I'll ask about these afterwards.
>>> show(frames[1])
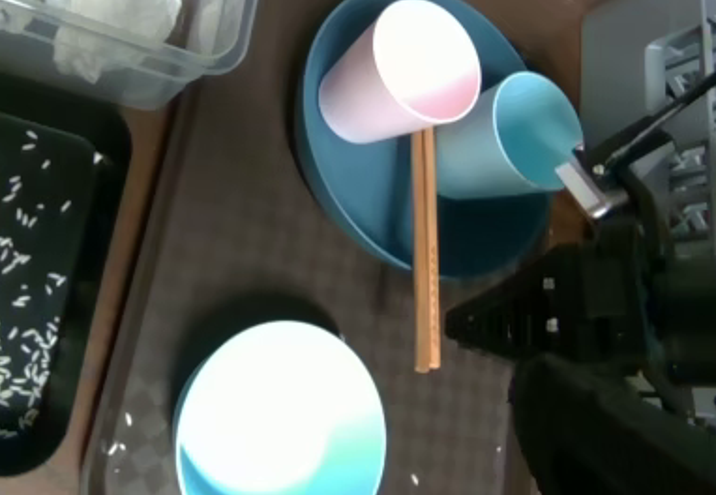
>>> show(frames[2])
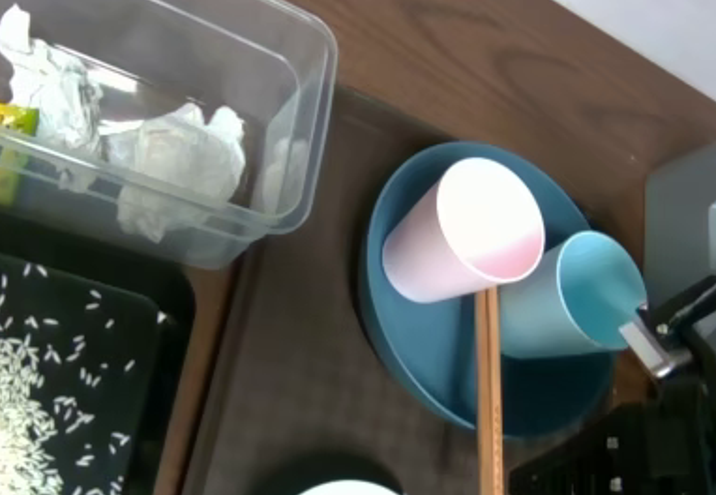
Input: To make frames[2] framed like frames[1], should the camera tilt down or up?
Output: down
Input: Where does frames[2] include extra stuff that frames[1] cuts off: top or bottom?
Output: top
